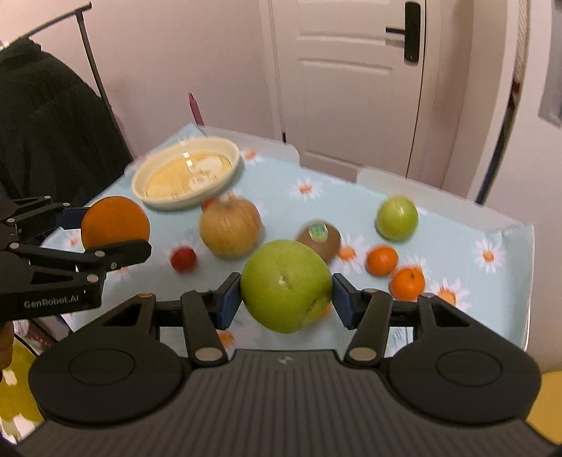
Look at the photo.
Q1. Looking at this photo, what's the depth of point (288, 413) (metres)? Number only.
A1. 0.039

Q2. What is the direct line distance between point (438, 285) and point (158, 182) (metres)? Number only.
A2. 0.476

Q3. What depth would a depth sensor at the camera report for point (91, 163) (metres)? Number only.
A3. 0.598

